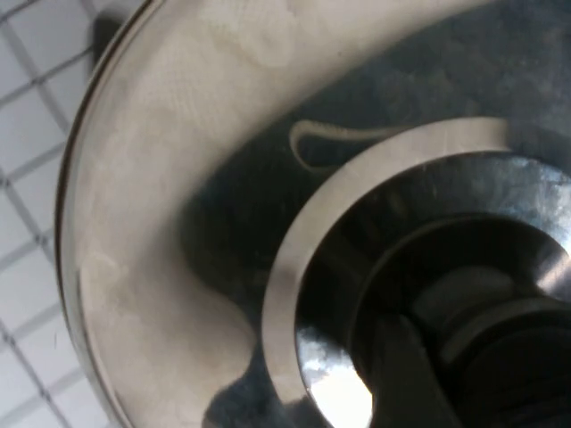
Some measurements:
**Find the distance between the spot at (38,358) and the camera.**
31.4 cm

**Find the distance between the spot at (84,396) and the camera.**
31.6 cm

**Find the distance between the spot at (49,40) and the camera.**
30.9 cm

**Find the distance between the spot at (46,51) and the camera.**
30.9 cm

**Find the distance between the spot at (22,263) and the camera.**
31.1 cm

**Find the distance between the spot at (48,235) and the camera.**
31.4 cm

**From the camera, how far is the spot at (40,374)?**
31.4 cm

